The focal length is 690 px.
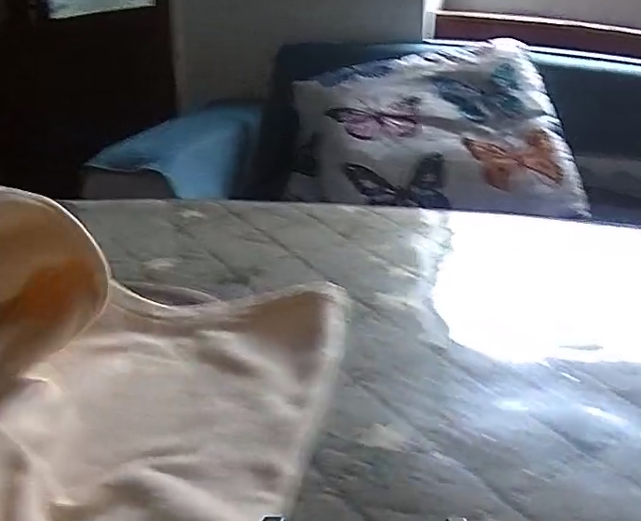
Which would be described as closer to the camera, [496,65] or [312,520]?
[312,520]

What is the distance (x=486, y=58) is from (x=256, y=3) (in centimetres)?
76.0

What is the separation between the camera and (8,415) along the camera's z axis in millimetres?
294

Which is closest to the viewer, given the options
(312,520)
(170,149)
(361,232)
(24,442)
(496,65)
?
(312,520)

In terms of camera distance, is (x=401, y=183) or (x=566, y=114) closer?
(x=401, y=183)

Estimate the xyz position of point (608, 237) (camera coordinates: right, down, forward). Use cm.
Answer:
(23.8, -2.5, 54.2)

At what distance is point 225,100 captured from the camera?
1.954 meters

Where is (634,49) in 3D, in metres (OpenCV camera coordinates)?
(1.014, -0.731, 2.058)

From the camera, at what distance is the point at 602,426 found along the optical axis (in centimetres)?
30.2

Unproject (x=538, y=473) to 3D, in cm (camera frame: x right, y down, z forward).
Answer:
(9.3, 8.9, 27.3)

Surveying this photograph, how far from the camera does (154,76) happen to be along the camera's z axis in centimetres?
232.4

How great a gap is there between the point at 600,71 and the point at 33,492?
5.888ft

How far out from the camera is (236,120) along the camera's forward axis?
174.6 cm

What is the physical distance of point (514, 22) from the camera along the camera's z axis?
2132mm

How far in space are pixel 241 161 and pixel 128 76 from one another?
90.7 cm

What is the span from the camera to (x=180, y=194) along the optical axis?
1.397 m

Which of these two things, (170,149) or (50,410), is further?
(170,149)

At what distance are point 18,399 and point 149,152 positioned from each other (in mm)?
1194

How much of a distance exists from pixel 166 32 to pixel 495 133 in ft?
3.776

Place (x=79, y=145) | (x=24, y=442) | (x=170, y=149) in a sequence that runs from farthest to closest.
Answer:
(x=79, y=145) > (x=170, y=149) > (x=24, y=442)

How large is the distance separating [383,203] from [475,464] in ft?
4.108

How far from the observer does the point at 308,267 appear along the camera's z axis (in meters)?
0.487

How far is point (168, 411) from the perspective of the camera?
1.063 feet
